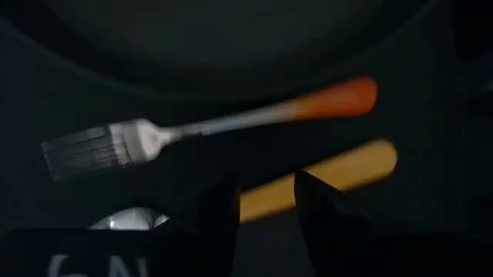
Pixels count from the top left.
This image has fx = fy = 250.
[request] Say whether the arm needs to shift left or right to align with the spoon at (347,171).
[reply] Right
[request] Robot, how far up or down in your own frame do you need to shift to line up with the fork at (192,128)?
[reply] Up by 10 mm
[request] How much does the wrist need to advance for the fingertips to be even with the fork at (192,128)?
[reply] 50 mm
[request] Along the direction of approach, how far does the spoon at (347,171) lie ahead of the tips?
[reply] 47 mm
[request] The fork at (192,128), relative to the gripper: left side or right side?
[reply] Left
